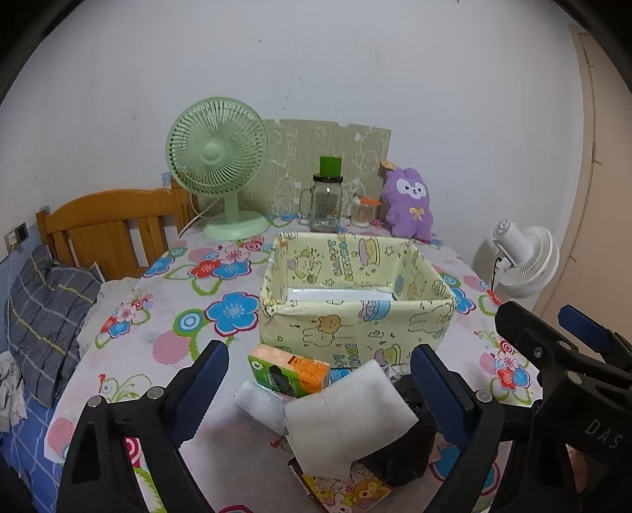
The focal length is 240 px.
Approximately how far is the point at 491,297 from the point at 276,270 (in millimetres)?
416

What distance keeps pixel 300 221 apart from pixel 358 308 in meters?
0.495

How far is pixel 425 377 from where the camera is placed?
0.092 metres

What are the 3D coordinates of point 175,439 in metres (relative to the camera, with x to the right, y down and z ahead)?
(-0.046, 0.052, 0.055)

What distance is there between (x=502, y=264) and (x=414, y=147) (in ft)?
1.608

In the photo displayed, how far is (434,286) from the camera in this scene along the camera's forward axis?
0.844ft

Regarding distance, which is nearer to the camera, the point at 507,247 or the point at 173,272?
the point at 173,272

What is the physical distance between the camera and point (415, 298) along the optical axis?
0.973 feet

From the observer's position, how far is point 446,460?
0.517 feet

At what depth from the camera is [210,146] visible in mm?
377

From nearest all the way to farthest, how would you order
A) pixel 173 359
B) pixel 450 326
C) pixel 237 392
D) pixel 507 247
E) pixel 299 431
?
pixel 299 431 < pixel 237 392 < pixel 173 359 < pixel 450 326 < pixel 507 247

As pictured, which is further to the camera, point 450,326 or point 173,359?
point 450,326

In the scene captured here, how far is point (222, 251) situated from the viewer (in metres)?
0.488

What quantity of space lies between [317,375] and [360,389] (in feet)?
0.128

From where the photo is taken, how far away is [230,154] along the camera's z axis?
1.316 ft

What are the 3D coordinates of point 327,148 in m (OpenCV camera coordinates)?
(0.025, -0.353, 0.611)

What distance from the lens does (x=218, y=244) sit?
513 mm

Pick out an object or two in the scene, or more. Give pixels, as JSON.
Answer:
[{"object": "box", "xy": [356, 300]}]
